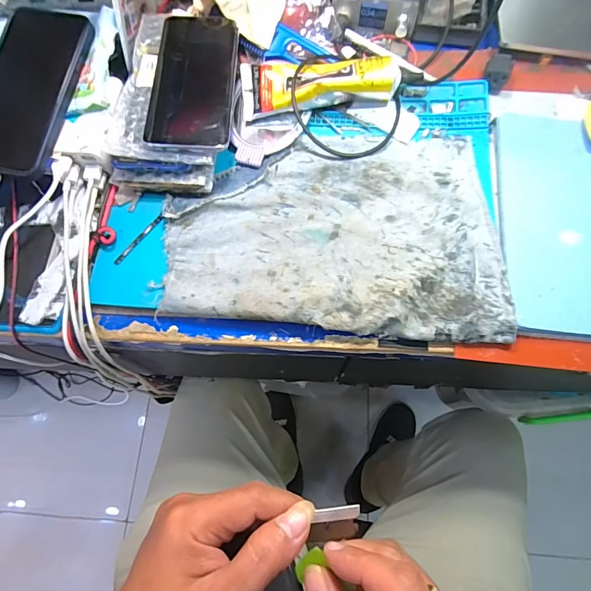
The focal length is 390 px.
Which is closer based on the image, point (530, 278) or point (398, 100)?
point (530, 278)

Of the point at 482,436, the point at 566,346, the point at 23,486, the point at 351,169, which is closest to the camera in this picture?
the point at 566,346

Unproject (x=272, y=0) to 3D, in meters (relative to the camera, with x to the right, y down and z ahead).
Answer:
(-0.023, -0.300, 0.396)

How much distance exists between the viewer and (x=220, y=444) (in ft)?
1.699

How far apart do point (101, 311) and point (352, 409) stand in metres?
0.846

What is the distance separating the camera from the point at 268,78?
14.48 inches

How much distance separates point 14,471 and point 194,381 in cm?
93.2

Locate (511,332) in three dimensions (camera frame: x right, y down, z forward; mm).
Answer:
(168, 29, 303)

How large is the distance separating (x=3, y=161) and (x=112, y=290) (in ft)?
0.470

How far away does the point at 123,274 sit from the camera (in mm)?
339

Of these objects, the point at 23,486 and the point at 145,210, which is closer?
the point at 145,210

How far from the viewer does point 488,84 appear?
376 millimetres

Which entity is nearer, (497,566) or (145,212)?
(145,212)

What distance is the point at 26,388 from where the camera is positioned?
3.733 ft

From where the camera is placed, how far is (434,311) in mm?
317

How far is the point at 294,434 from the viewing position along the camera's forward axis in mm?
1003

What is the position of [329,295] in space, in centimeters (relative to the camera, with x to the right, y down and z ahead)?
(2.8, 0.0, 32.0)

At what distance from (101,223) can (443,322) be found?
0.309 metres

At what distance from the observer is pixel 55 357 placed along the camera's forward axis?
394 mm

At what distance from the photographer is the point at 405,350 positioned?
316 millimetres

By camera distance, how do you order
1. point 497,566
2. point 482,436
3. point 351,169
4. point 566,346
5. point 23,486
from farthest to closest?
point 23,486, point 482,436, point 497,566, point 351,169, point 566,346

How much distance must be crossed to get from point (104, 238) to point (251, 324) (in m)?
0.152

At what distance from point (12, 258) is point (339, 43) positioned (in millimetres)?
373
